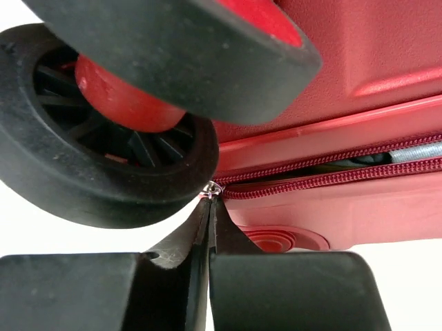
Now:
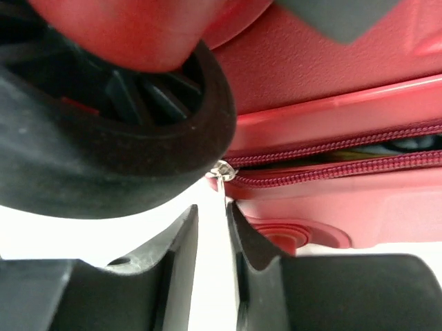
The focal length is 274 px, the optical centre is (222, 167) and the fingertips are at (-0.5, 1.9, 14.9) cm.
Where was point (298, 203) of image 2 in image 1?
[279, 211]
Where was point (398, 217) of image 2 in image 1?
[364, 221]
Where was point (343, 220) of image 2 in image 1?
[319, 225]
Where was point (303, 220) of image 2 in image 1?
[286, 226]
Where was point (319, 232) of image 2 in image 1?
[301, 237]
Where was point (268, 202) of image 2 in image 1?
[253, 211]
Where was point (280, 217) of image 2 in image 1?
[265, 224]
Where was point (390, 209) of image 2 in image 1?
[356, 214]
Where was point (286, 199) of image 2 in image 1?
[269, 208]
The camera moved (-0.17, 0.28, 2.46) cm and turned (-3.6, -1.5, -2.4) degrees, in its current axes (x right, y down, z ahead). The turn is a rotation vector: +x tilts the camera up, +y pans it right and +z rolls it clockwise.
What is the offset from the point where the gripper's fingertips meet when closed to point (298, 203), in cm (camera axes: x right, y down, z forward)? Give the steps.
Match in image 1: (279, 211)
Lens distortion: small
Without the rotation = (279, 211) rotated by (3.6, 1.5, 2.4) degrees = (284, 196)
Parallax in x = 284 − 298 = -14 px
Pixels from centre = 284 − 222 = 62 px
Depth = (focal length × move right − pixels from centre × move ahead) / parallax = (274 × (-0.17) − 62 × 2.46) / (-14) = (-46.58 − 152.52) / (-14) = -199.1 / (-14) = 14.2 cm
Right of the camera = (x − centre x) × depth / focal length = (298 − 222) × 14.2 / 274 = 3.9 cm
Down from the camera = (y − centre y) × depth / focal length = (203 − 167) × 14.2 / 274 = 1.9 cm
Offset = (right, down, depth) − fingertips = (3.9, 1.9, 14.2) − (-0.5, 1.9, 14.9) = (4.4, 0.0, -0.7) cm
Between the fingers? maybe
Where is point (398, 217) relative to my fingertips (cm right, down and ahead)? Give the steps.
Match in image 1: (364, 221)
Lens distortion: small
Without the rotation = (364, 221) rotated by (3.6, 1.5, 2.4) degrees = (370, 210)
Parallax in x = 370 − 398 = -28 px
Pixels from centre = 370 − 222 = 148 px
Depth = (focal length × move right − pixels from centre × move ahead) / parallax = (274 × (-0.17) − 148 × 2.46) / (-28) = (-46.58 − 364.08) / (-28) = -410.66 / (-28) = 14.7 cm
Right of the camera ≈ 9.6 cm
Down from the camera ≈ 2.7 cm
Offset = (right, down, depth) − fingertips = (9.6, 2.7, 14.7) − (-0.5, 1.9, 14.9) = (10.1, 0.8, -0.2) cm
Between the fingers? no
